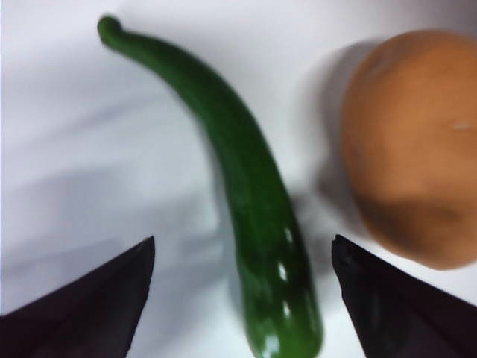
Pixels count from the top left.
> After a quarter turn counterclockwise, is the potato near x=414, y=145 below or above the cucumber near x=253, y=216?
above
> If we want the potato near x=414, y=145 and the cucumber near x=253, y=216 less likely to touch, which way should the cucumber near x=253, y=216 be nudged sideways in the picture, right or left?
left
